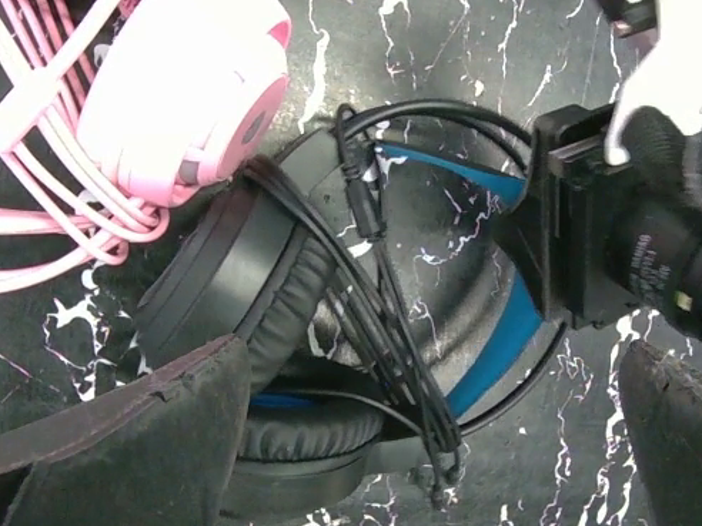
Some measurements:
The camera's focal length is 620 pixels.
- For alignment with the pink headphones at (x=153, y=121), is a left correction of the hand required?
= yes
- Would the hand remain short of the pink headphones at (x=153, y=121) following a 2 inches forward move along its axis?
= yes
